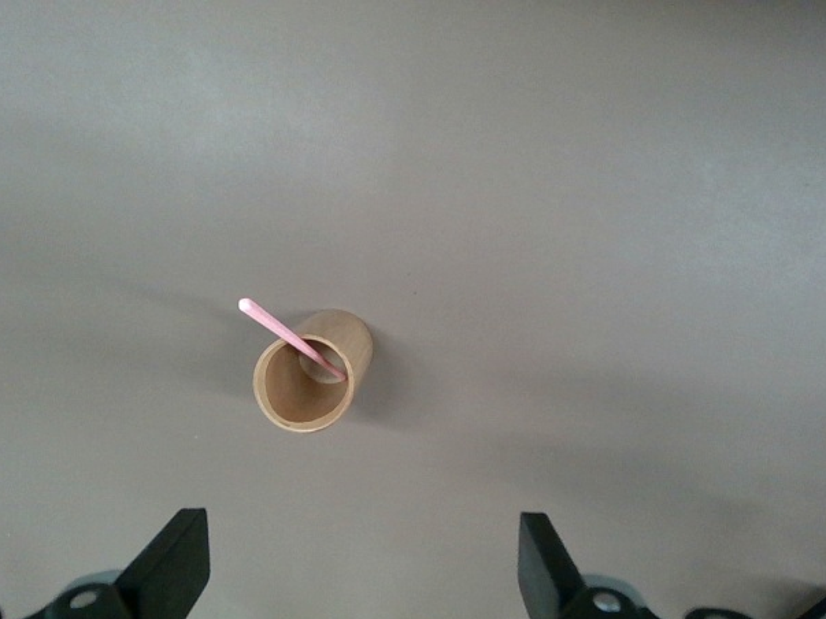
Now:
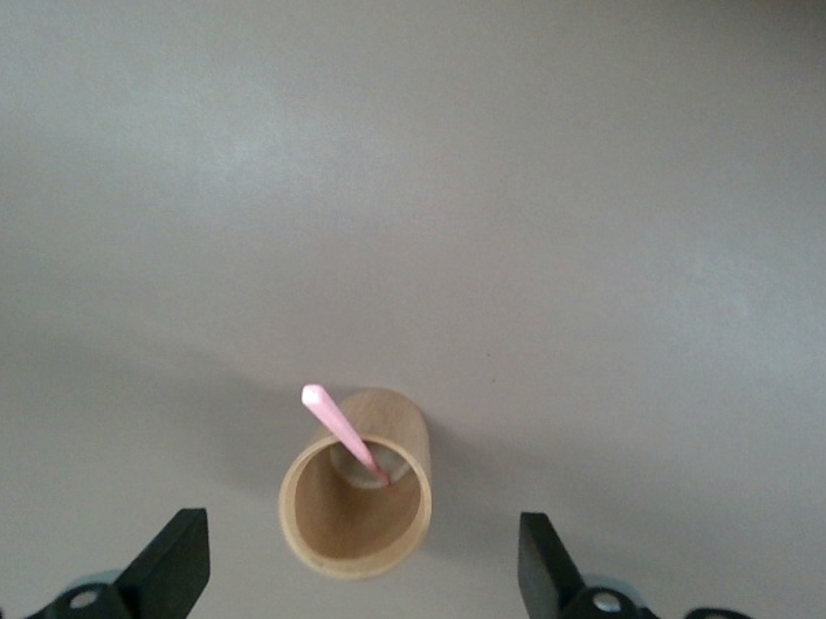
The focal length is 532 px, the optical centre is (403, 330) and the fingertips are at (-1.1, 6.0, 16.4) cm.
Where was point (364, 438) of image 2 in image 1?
[303, 337]
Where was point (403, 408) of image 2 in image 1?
[345, 319]
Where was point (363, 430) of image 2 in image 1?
[303, 331]
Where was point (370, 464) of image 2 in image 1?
[317, 359]
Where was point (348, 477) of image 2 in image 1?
[315, 376]
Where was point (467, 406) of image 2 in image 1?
[399, 314]
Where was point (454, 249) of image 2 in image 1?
[374, 192]
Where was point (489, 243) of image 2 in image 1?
[401, 183]
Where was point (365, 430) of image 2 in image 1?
[304, 331]
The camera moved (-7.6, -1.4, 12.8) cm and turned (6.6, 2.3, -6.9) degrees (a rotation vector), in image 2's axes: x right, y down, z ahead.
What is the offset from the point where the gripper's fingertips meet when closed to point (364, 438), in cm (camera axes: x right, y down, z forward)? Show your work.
Same point in image 1: (303, 337)
Lens distortion: small
With the camera's turn undone = (303, 337) rotated by (-6.6, -2.3, 6.9) degrees = (276, 385)
Disparity in x = 276 − 364 = -88 px
Pixels from centre = 276 − 403 = -127 px
Depth = (focal length × move right − pixels from centre × move ahead) / disparity = (532 × (-7.6) − (-127) × 12.8) / (-88) = (-4043.2 − (-1625.6)) / (-88) = -2417.6 / (-88) = 27.5 cm
Right of the camera = (x − centre x) × depth / focal length = (364 − 403) × 27.5 / 532 = -2.0 cm
Down from the camera = (y − centre y) × depth / focal length = (438 − 330) × 27.5 / 532 = 5.6 cm
From the fingertips = (right, down, depth) − fingertips = (-2.0, 5.6, 27.5) − (-1.1, 6.0, 16.4) = (-0.9, -0.4, 11.1) cm
Between the fingers? no
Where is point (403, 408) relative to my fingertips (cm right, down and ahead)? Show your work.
Same point in image 1: (345, 319)
Lens distortion: small
With the camera's turn undone = (345, 319) rotated by (-6.6, -2.3, 6.9) degrees = (321, 372)
Disparity in x = 321 − 403 = -82 px
Pixels from centre = 321 − 403 = -82 px
Depth = (focal length × move right − pixels from centre × move ahead) / disparity = (532 × (-7.6) − (-82) × 12.8) / (-82) = (-4043.2 − (-1049.6)) / (-82) = -2993.6 / (-82) = 36.5 cm
Right of the camera = (x − centre x) × depth / focal length = (403 − 403) × 36.5 / 532 = 0.0 cm
Down from the camera = (y − centre y) × depth / focal length = (408 − 330) × 36.5 / 532 = 5.4 cm
From the fingertips = (right, down, depth) − fingertips = (0.0, 5.4, 36.5) − (-1.1, 6.0, 16.4) = (1.1, -0.6, 20.1) cm
Between the fingers? no
